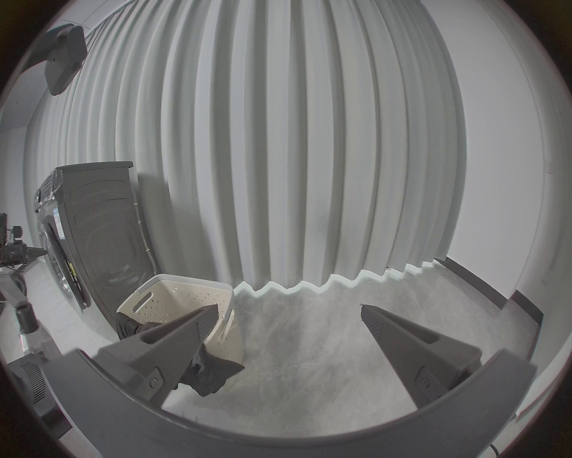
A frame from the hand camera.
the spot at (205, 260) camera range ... 35.3 inches
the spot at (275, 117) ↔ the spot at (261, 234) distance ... 23.7 inches
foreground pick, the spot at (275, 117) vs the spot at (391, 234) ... The spot at (275, 117)
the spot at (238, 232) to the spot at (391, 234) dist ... 36.8 inches
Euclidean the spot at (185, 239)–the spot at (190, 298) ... 15.1 inches
